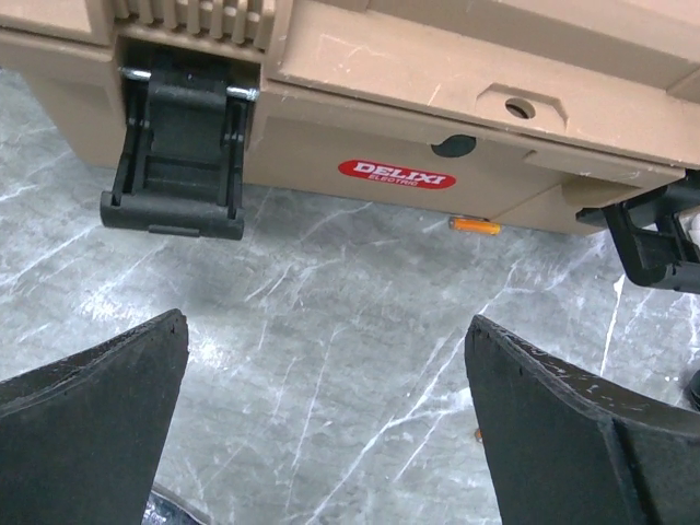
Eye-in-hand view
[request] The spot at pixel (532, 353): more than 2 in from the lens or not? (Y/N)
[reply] Y
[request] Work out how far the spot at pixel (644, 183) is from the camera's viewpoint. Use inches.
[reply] It's about 9.4 in away.
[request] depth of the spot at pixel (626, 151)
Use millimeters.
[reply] Its depth is about 208 mm.
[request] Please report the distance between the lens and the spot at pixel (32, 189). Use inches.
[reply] Its depth is about 11.7 in.
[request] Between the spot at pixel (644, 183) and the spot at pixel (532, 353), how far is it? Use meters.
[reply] Roughly 0.177 m in a straight line.
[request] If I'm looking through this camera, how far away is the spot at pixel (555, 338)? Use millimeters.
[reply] Maybe 393 mm.
